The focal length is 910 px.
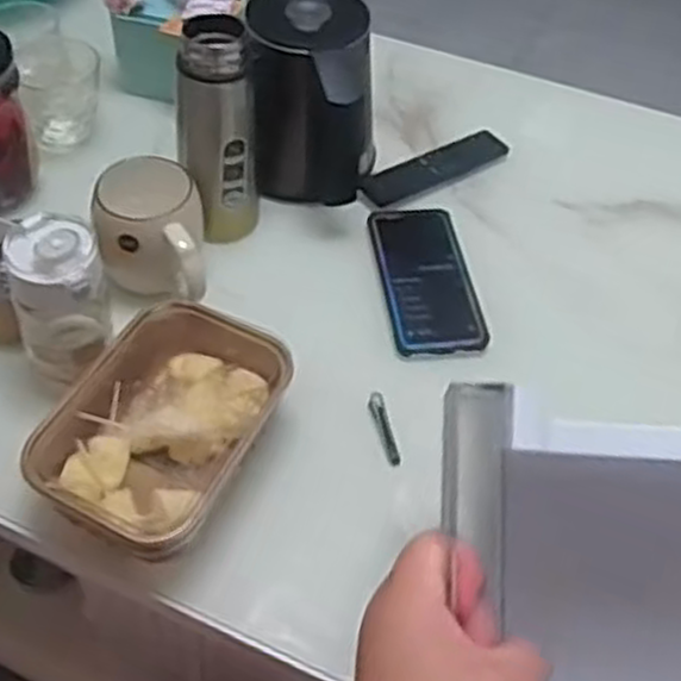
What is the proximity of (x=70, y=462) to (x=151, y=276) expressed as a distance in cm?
19.3

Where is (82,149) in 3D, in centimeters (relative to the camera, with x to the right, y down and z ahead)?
(-26.0, -19.5, 88.5)

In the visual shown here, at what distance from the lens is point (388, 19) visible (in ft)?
7.03

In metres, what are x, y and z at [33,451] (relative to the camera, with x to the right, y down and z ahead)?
(-0.202, 0.070, 0.603)

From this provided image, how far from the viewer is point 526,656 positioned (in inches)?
15.01

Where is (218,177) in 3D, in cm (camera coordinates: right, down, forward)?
(-10.4, -14.1, 75.8)

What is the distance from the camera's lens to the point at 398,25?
2155 mm

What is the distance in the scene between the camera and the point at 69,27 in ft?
2.93

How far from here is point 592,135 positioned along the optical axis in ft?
3.20

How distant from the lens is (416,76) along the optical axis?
3.305ft

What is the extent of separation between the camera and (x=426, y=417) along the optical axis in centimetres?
70.2

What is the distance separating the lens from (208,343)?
68.5 cm

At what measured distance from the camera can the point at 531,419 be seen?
403 mm
